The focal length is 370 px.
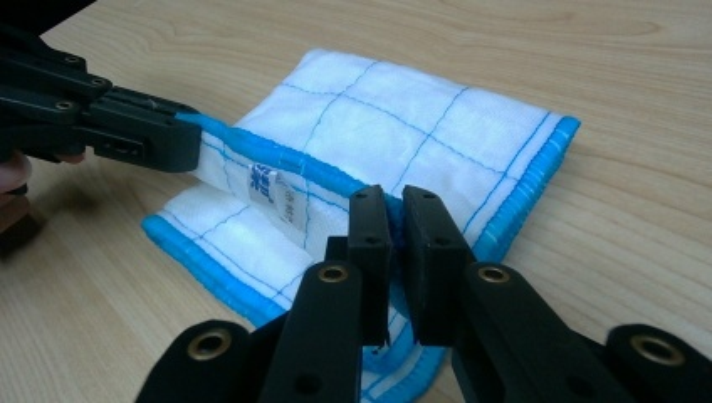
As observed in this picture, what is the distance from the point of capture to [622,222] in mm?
135

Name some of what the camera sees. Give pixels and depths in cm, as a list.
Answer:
- cloth [403,118]: 15.3 cm

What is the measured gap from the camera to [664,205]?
5.31 inches

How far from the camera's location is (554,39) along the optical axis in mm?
202

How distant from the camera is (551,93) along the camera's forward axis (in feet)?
0.590

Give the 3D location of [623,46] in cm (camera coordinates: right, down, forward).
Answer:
(13.9, -8.0, 18.7)

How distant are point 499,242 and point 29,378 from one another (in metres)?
0.198

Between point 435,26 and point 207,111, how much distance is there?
159mm

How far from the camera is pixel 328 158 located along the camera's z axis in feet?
0.504

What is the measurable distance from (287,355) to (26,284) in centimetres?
21.0

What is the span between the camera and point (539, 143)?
13.7cm

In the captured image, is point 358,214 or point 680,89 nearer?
point 358,214

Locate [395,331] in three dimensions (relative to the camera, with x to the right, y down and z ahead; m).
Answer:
(0.012, 0.039, 0.110)

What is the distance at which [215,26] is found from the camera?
12.18 inches

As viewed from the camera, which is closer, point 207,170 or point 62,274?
point 207,170

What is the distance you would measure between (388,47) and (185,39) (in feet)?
0.612

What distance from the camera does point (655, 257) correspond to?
12.5 centimetres

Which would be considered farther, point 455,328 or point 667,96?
point 667,96
